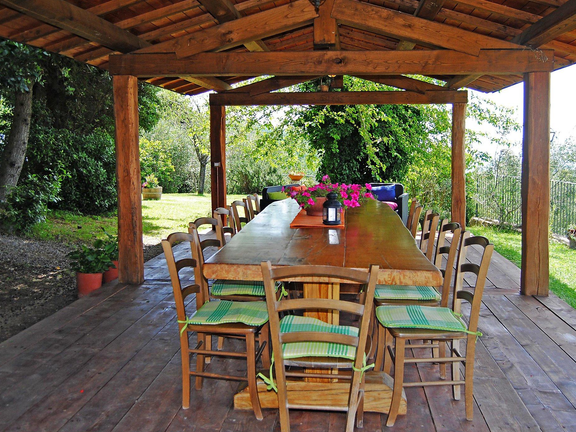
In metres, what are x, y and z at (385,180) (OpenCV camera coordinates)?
(2.28, -0.82, 11.33)

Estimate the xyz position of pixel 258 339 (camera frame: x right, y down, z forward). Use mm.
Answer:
(-193, 798, 3159)

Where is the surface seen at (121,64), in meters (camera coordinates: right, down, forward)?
(-1.64, -1.49, 4.78)

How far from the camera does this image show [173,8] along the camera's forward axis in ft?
15.0

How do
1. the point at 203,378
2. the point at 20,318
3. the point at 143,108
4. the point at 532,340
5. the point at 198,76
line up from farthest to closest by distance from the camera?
the point at 143,108 → the point at 198,76 → the point at 20,318 → the point at 532,340 → the point at 203,378

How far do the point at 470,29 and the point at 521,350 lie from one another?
367cm

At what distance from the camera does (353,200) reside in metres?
4.08

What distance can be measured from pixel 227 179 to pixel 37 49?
1068 centimetres

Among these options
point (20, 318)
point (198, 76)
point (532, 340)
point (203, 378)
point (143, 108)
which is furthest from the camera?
point (143, 108)

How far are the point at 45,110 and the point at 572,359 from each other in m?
9.83

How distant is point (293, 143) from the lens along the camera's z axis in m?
12.0

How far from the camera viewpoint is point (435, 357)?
9.38 ft

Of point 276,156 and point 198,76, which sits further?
point 276,156

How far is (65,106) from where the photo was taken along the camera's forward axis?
10.2m

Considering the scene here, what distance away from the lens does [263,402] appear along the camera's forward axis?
2.51 m

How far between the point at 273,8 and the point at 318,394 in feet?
14.1

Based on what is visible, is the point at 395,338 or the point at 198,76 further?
the point at 198,76

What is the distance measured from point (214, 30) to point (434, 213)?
2.71 meters

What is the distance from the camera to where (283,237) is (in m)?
3.28

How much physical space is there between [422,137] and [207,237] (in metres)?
6.12

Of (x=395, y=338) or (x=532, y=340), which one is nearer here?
(x=395, y=338)

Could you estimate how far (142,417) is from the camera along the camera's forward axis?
2.43 m

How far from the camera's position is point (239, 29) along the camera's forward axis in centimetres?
461
